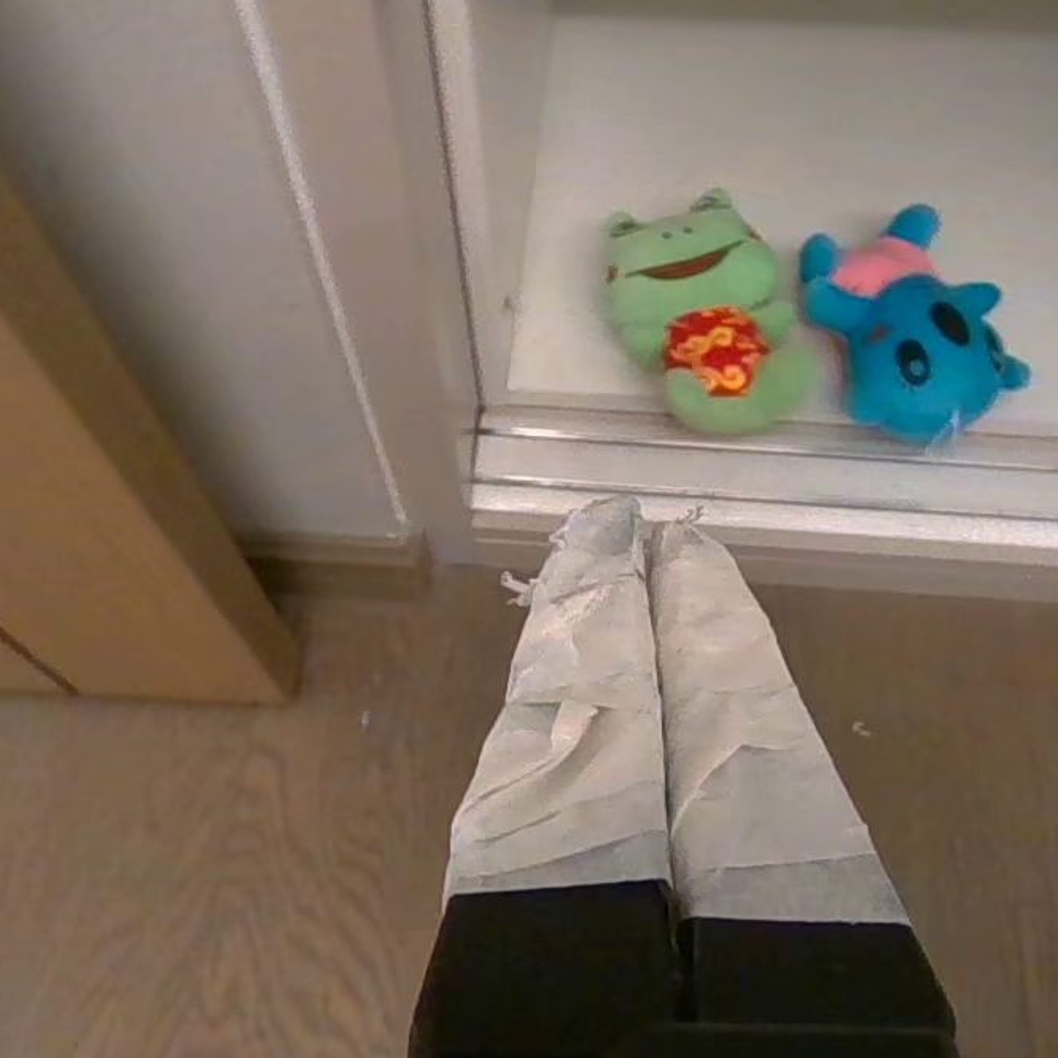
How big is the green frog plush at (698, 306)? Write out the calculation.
Actual size ≈ 16.6 cm
Edges: (665, 219), (747, 431)
Apparent size = √((747 − 665)² + (431 − 219)²) = 227 px
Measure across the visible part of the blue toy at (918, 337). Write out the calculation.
Actual size ≈ 15.3 cm
Edges: (877, 240), (958, 432)
Apparent size = √((958 − 877)² + (432 − 240)²) = 208 px
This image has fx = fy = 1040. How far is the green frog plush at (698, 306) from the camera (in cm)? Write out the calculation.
Distance from the camera = focal length × actual size ÷ apparent size = 1040 × 16.6 ÷ 227 = 76.1 cm
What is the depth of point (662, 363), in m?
0.74
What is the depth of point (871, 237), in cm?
75.8
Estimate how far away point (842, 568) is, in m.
0.77
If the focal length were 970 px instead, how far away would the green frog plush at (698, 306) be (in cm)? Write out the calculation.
Distance from the camera = focal length × actual size ÷ apparent size = 970 × 16.6 ÷ 227 = 70.9 cm
